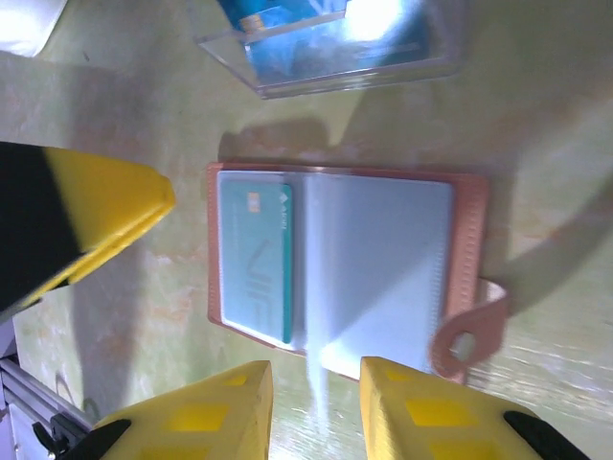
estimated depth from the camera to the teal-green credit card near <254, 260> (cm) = 20.8
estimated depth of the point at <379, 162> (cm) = 16.9
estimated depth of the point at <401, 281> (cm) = 15.7
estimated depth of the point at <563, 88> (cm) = 12.6
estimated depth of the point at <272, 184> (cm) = 19.2
